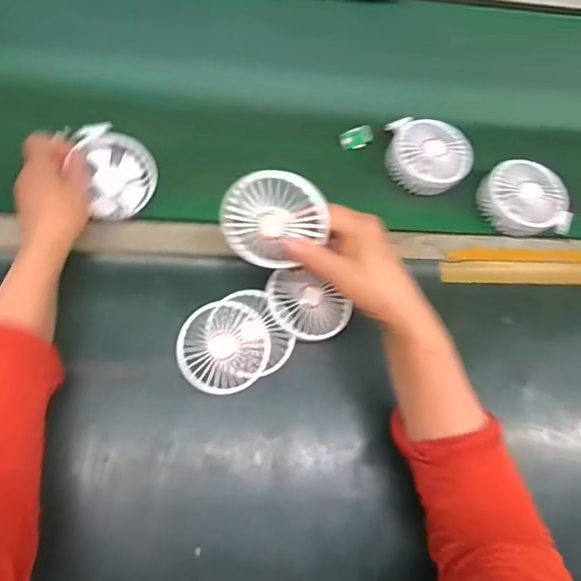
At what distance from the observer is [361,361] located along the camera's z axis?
49.8 cm

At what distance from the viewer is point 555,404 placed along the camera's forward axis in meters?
0.545

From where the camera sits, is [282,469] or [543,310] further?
[543,310]

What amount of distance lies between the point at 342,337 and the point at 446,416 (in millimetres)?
134

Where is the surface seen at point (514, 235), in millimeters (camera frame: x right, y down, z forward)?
(260, -66, 597)

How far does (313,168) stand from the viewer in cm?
76.5

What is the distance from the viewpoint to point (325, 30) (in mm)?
695

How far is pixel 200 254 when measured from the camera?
536 mm

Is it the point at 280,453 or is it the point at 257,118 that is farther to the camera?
the point at 257,118

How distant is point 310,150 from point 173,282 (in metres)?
0.362

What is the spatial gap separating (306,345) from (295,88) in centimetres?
42.5

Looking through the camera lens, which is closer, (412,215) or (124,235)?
(124,235)

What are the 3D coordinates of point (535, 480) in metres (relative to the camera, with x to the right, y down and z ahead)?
(0.243, 0.191, 0.520)

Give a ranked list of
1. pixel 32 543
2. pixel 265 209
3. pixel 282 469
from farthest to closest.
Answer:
pixel 282 469
pixel 265 209
pixel 32 543

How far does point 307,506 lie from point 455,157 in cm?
41.4

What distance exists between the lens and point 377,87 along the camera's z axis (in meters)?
0.713

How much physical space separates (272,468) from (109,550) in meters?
0.156

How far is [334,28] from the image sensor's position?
2.276 feet

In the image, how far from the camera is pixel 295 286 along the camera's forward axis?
50.0 cm

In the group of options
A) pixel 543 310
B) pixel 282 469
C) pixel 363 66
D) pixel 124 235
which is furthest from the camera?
pixel 363 66

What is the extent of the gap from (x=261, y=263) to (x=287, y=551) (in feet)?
0.847

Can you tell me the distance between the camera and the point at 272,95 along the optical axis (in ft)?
2.380

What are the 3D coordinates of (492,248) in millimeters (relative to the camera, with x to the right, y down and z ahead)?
(232, -50, 589)
